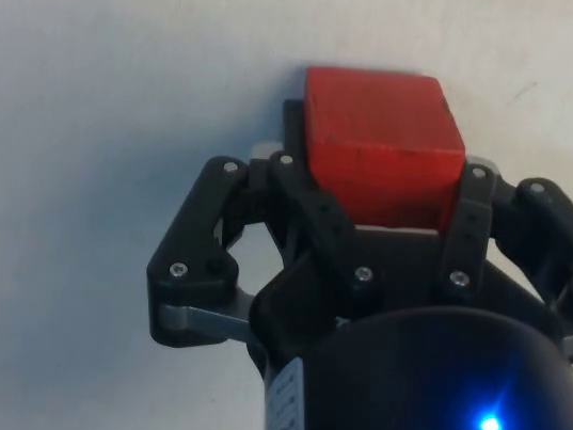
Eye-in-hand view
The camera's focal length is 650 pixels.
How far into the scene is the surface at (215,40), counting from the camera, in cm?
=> The surface at (215,40) sits about 24.1 cm away.
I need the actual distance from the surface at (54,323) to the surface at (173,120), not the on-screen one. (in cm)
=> About 14.1 cm, straight-line.
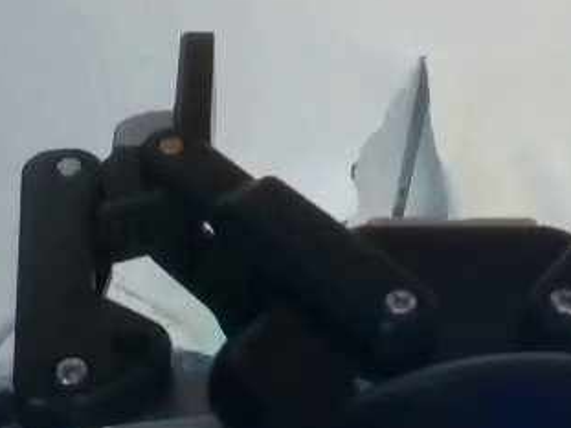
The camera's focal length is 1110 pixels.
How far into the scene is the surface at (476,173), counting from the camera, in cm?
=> The surface at (476,173) sits about 75.9 cm away.
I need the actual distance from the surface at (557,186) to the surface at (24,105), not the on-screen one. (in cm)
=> About 36.1 cm, straight-line.
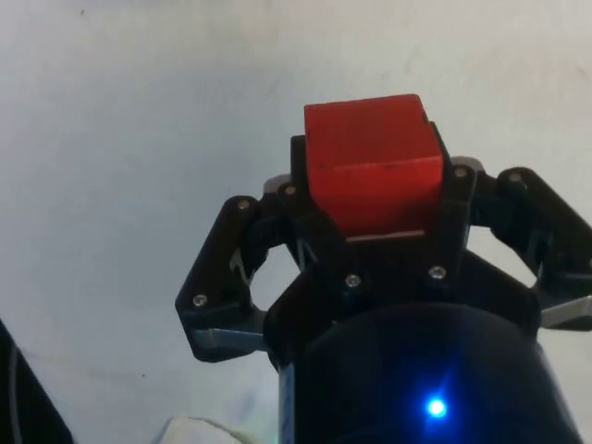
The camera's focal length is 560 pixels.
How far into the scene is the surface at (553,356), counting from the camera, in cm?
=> The surface at (553,356) sits about 63.7 cm away.
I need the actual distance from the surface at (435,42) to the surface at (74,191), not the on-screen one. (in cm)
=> About 31.4 cm, straight-line.
